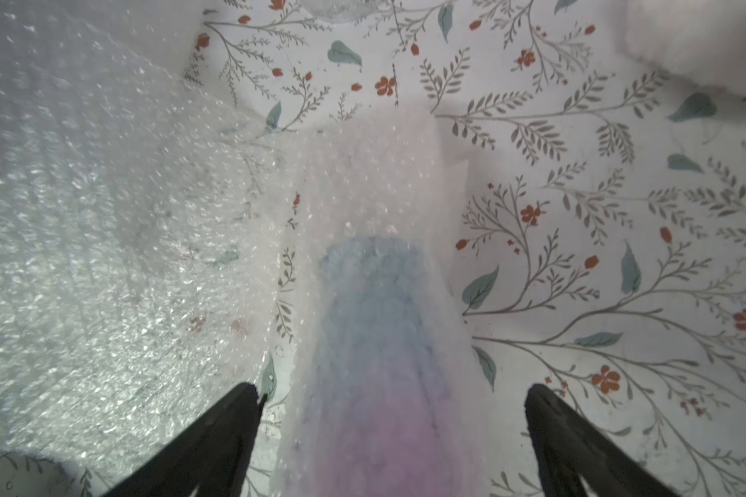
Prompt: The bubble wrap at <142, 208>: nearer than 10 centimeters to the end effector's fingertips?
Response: no

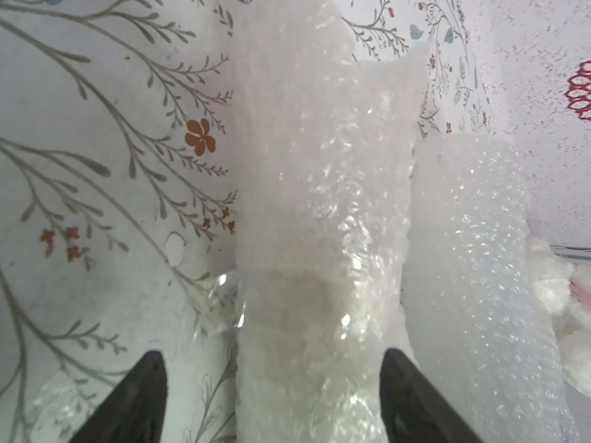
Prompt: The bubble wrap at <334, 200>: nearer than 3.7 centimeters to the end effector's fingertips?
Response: no

